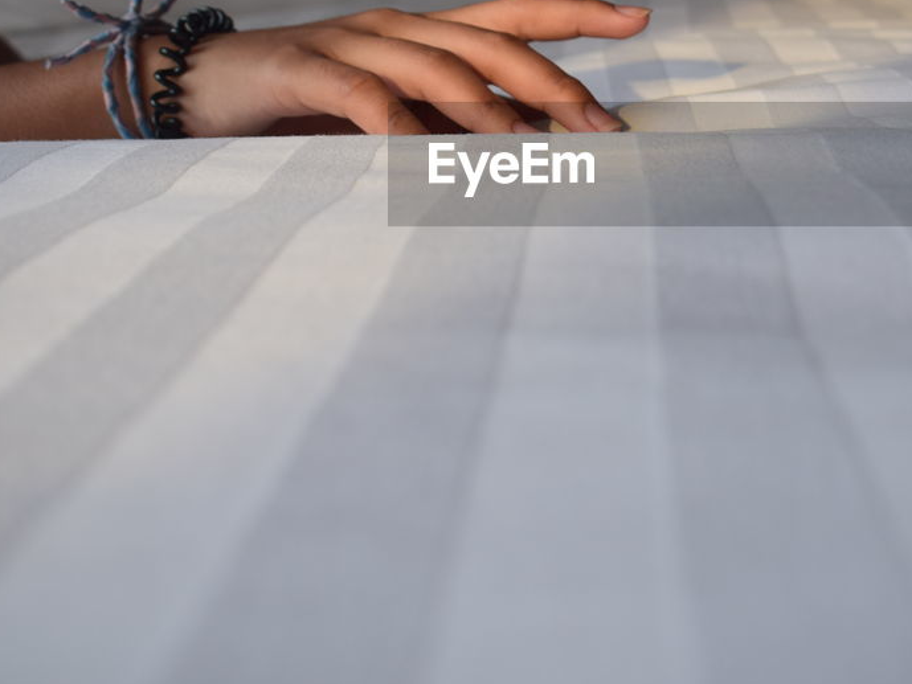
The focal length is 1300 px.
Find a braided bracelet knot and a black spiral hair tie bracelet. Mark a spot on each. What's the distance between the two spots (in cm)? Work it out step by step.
Braided bracelet knot: pixel (126, 49), depth ≈ 45.4 cm
Black spiral hair tie bracelet: pixel (182, 65), depth ≈ 45.0 cm
Offset in the image plane ≈ 2.2 cm
Depth offset = 45.4 - 45.0 = 0.4 cm
Total distance = sqrt(offset in the image plane^2 + depth offset^2) = sqrt(2.2^2 + 0.4^2) = 2.2 cm
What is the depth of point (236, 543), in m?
0.20
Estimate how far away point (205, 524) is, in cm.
20.4
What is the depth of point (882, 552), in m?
0.20
